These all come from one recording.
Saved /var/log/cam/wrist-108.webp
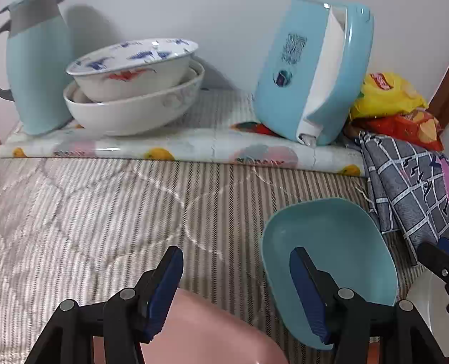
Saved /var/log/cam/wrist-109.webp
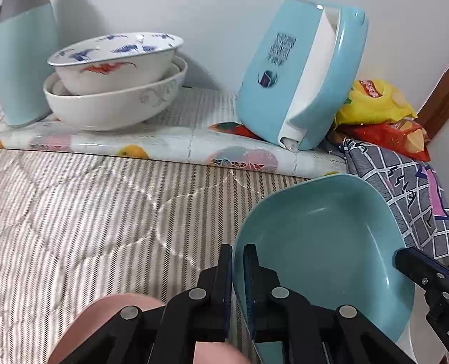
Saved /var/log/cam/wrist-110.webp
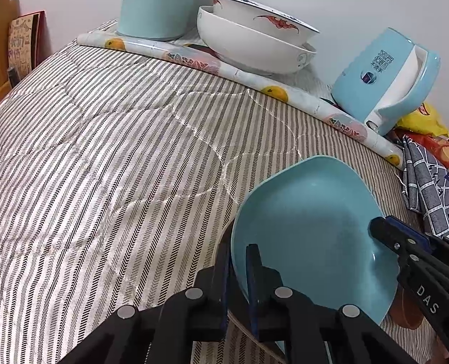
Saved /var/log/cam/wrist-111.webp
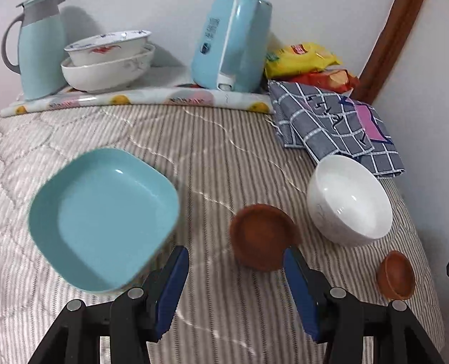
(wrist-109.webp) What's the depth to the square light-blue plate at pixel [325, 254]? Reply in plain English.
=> 0.142 meters from the camera.
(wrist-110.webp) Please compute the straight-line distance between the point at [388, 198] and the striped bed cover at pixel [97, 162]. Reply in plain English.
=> About 0.373 meters, straight-line.
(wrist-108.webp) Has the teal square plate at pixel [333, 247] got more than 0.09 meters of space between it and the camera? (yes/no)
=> Yes.
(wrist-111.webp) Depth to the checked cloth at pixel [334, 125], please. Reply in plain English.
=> Its depth is about 0.347 meters.
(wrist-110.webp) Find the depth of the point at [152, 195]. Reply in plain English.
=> 0.166 meters.
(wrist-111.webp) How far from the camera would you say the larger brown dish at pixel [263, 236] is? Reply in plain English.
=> Approximately 0.223 meters.
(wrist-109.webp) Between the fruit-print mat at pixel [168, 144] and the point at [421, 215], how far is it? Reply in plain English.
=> Approximately 0.380 meters.
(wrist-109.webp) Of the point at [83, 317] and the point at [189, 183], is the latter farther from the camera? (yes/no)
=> Yes.
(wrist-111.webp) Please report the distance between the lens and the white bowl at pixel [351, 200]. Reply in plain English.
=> The depth is 0.262 meters.
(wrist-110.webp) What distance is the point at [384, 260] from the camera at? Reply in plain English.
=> Looks like 0.136 meters.
